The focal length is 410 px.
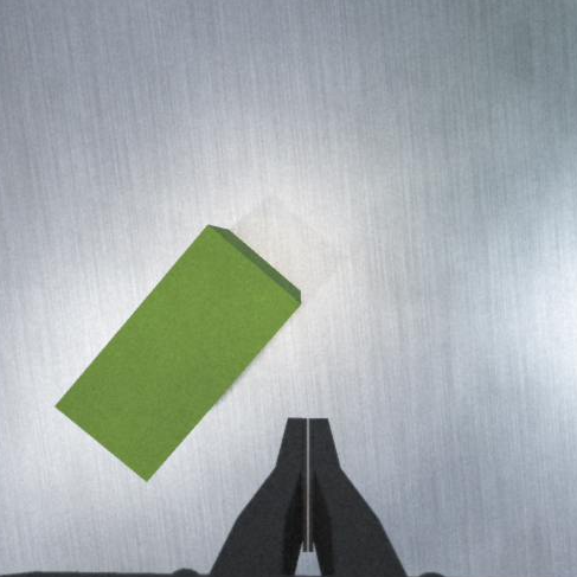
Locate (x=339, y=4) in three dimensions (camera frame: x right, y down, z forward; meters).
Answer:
(0.029, -0.159, 0.225)

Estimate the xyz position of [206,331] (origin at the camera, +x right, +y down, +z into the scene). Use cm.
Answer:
(-3.7, 1.9, 18.9)

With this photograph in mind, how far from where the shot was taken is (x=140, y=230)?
241 mm

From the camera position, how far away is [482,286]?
0.24 meters

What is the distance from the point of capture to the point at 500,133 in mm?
229

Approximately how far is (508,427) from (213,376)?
0.589 feet

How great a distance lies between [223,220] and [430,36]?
157 millimetres

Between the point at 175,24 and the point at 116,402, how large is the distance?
0.20 m

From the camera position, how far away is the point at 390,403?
0.25m

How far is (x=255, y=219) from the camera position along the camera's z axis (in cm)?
23.8

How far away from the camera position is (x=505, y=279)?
0.24m

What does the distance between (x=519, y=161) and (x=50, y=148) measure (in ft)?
0.88

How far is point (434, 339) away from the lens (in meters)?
0.24

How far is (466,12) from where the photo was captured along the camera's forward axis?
223 mm

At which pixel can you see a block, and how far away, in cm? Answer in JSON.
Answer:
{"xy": [180, 350], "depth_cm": 19.1}
